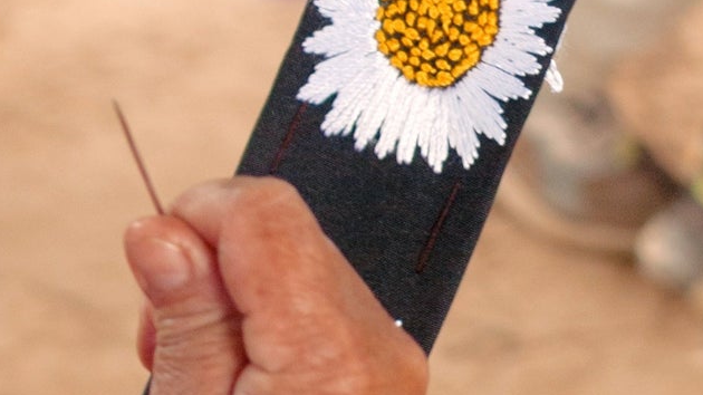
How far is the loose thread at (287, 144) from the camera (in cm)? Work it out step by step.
Edge pixels: (302, 103), (271, 175)
Physical span ~ 4.1 cm
Span in the image = sqrt((302 - 271)**2 + (175 - 103)**2) = 78 px
Focal length ~ 1720 px
Depth = focal length * physical span / span in the image = 1720 * 4.1 / 78 = 90.4 cm
